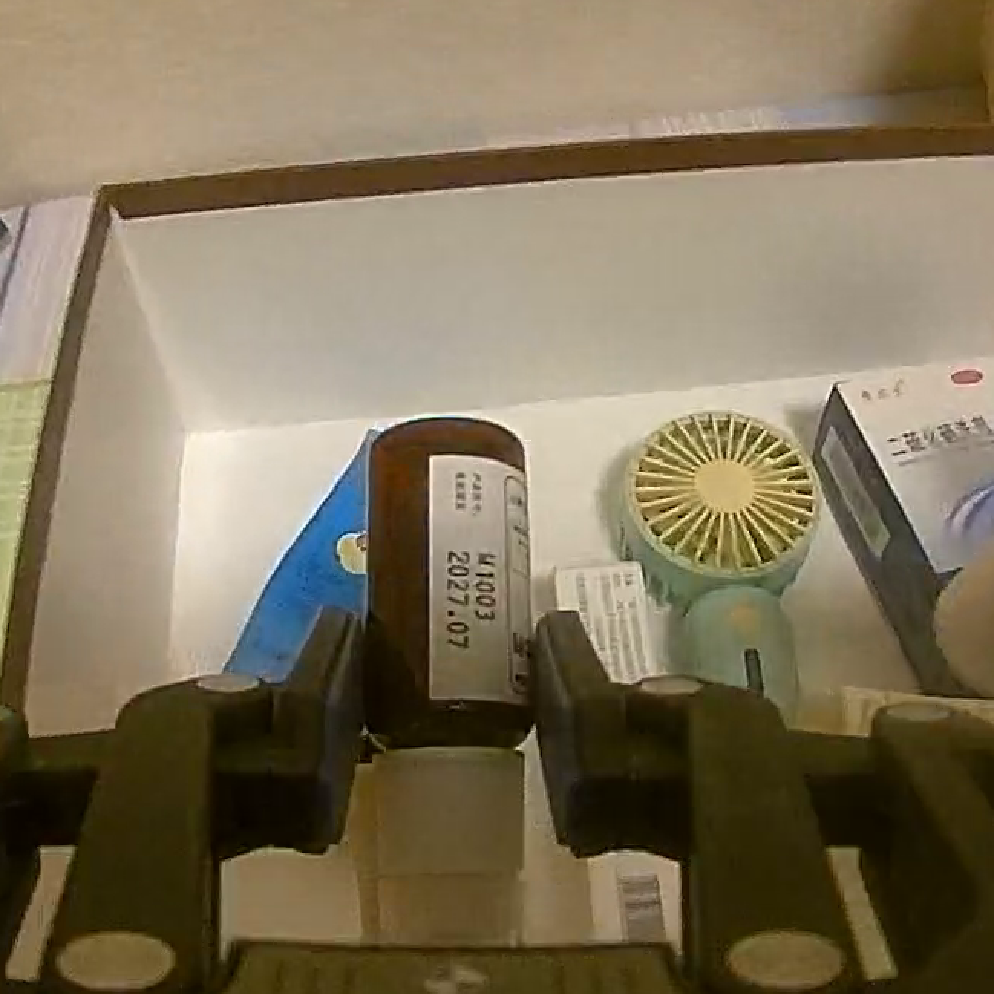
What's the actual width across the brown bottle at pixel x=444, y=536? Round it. About 2 centimetres.
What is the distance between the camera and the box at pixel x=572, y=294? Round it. Approximately 37 centimetres.
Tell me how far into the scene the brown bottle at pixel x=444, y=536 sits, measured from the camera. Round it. Looks like 15 centimetres.
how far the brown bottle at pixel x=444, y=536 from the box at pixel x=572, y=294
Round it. roughly 23 centimetres
